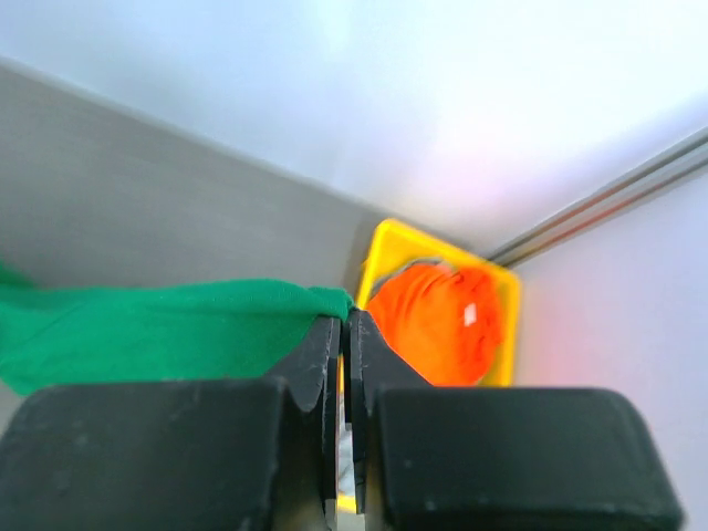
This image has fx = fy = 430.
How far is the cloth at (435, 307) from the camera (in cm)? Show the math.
Physical span ≈ 18.6 cm
Edges: (398, 274), (493, 359)
Span in the image = sqrt((493 - 398)^2 + (359 - 274)^2) = 127 px
Distance = focal length * physical span / span in the image = 430 * 18.6 / 127 = 63.0 cm
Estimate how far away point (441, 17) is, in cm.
40.0
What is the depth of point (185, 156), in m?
0.623
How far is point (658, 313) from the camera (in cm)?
44.5
